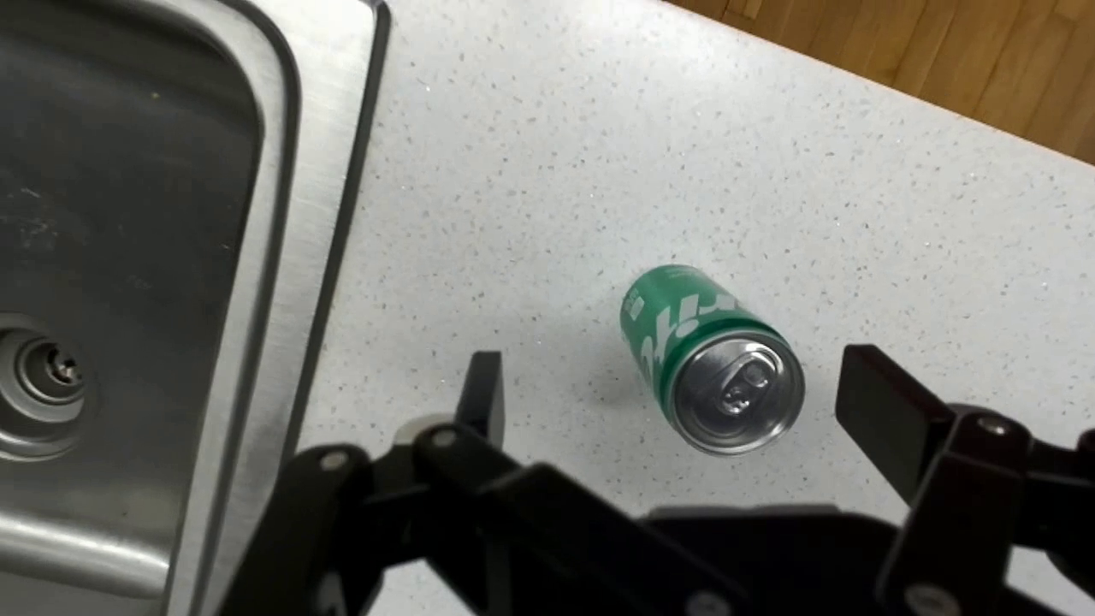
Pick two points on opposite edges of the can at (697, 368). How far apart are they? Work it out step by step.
Actual size ~ 5.1 cm
Edge pixels: (660, 406), (752, 314)
Size in pixels = sqrt((752 - 660)**2 + (406 - 314)**2) = 130 px
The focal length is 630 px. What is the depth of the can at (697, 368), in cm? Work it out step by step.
Distance from the camera = focal length * actual size / size in pixels = 630 * 5.1 / 130 = 24.7 cm
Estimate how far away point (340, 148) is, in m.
0.308
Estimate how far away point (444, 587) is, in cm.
38.1
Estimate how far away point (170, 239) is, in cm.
43.8
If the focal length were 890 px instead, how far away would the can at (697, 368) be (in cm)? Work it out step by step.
Distance from the camera = focal length * actual size / size in pixels = 890 * 5.1 / 130 = 34.9 cm
